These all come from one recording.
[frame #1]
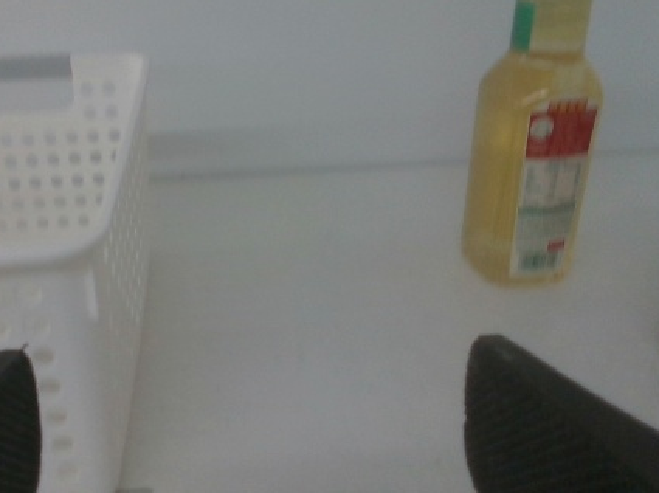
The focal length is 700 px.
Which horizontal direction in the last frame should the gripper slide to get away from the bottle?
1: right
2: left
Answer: 2
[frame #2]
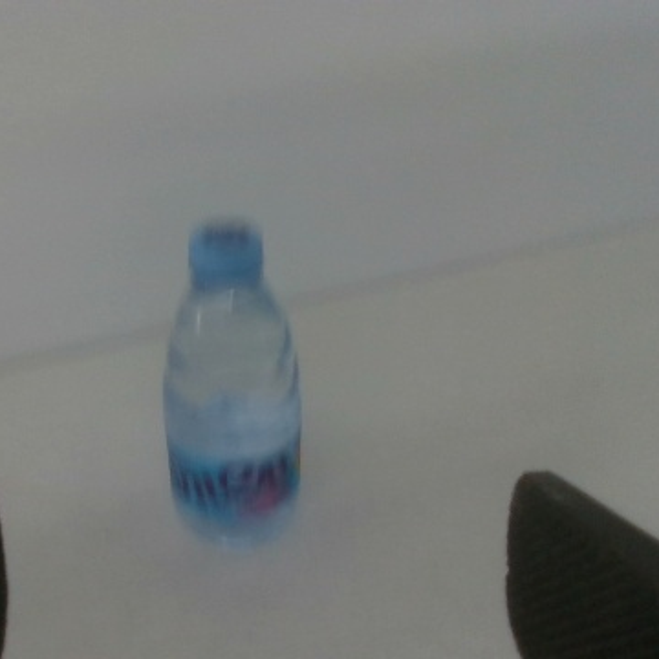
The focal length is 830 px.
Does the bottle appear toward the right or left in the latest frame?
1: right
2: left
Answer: 2
